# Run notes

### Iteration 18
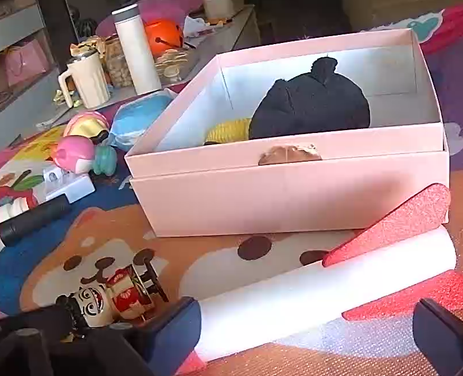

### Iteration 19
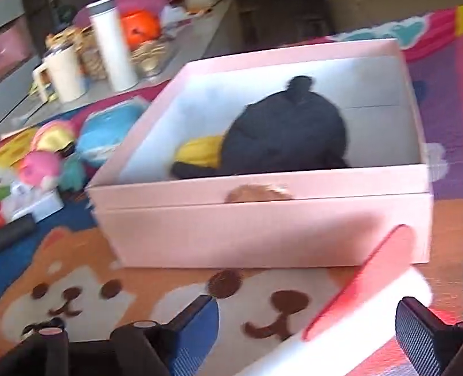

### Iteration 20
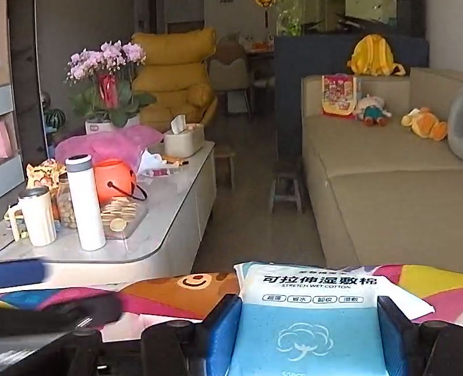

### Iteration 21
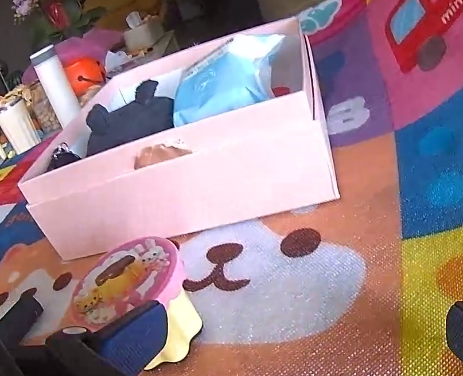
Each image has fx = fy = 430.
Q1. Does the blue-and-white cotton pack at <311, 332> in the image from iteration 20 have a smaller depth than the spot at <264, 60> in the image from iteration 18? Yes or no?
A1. Yes

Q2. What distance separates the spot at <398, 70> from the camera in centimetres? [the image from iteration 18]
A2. 36.1 cm

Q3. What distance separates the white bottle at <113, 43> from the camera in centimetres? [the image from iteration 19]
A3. 89.6 cm

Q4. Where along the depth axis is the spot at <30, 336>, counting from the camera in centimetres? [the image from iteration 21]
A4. 22.3 cm

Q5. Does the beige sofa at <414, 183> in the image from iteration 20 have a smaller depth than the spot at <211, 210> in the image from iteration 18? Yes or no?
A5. No

